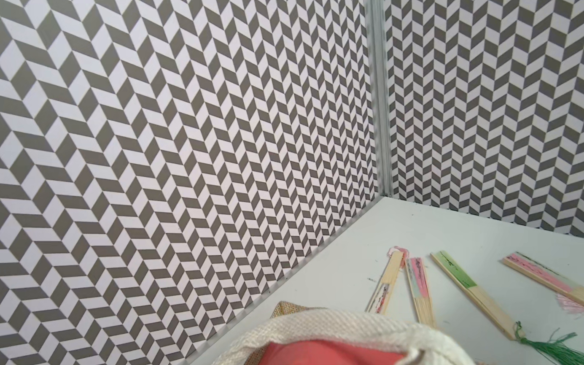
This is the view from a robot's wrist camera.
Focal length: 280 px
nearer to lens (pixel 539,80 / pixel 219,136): pixel 219,136
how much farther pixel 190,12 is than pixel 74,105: 5.8 centimetres
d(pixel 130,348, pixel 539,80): 90.0 centimetres
